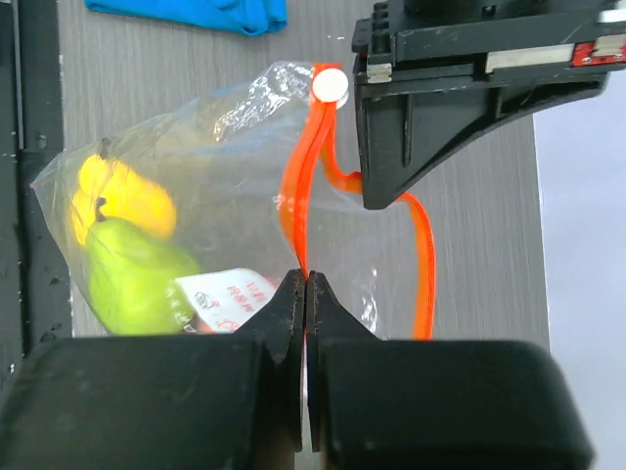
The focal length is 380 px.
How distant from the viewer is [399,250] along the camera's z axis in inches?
21.48

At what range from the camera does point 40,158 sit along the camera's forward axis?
39.8cm

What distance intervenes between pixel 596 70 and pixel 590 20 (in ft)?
0.061

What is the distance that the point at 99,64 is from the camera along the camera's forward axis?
1.357ft

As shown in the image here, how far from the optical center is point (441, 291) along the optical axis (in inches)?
22.45

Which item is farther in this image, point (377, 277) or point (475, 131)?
point (377, 277)

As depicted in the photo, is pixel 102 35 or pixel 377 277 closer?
pixel 102 35

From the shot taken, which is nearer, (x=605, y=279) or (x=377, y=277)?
(x=377, y=277)

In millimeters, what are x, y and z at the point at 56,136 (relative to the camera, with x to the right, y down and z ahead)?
(-275, -104, 403)

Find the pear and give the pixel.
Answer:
[132,273]

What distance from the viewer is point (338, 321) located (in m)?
0.093

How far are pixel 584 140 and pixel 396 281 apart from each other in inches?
14.64

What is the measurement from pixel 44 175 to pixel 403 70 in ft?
1.317

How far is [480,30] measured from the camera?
5.06 inches

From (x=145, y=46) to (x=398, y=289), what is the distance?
1.446ft

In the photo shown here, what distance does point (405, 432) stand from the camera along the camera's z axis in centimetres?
3.0

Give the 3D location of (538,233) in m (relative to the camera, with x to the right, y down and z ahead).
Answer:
(0.385, -0.002, 0.654)

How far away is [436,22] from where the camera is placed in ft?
0.443
